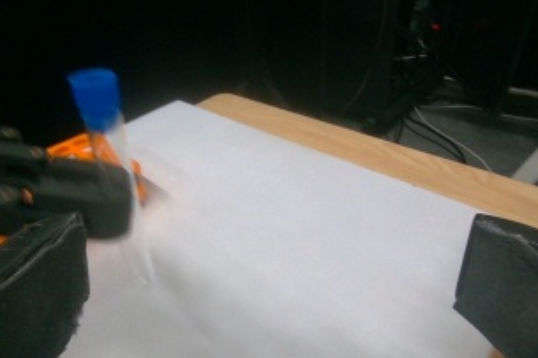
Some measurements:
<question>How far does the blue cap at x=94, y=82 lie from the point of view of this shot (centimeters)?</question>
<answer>about 14.2 centimeters</answer>
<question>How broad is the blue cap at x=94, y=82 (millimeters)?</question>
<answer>about 16 millimeters</answer>
